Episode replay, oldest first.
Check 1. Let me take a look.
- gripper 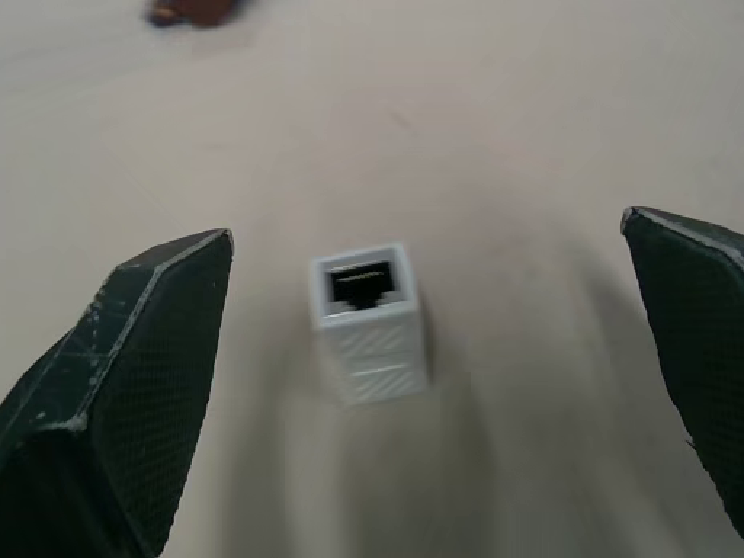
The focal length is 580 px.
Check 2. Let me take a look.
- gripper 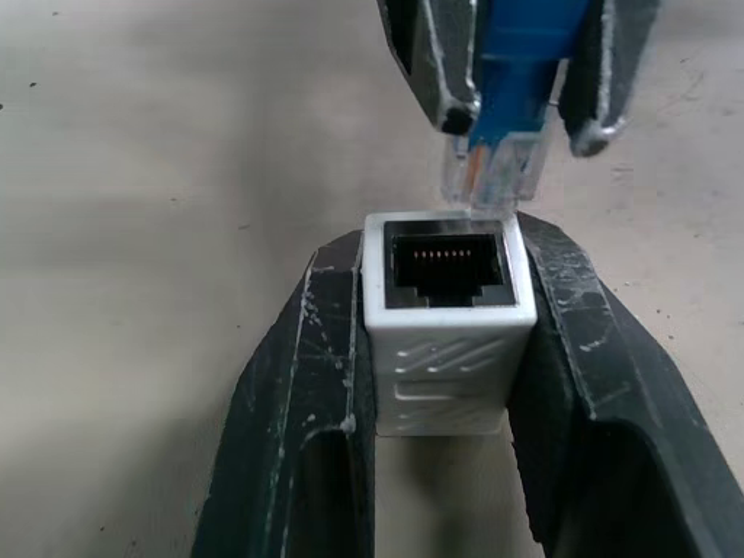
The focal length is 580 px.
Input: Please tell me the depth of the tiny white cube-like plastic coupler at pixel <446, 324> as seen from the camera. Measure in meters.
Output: 0.069 m
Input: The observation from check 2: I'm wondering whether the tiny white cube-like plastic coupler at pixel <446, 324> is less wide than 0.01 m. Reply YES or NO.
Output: NO
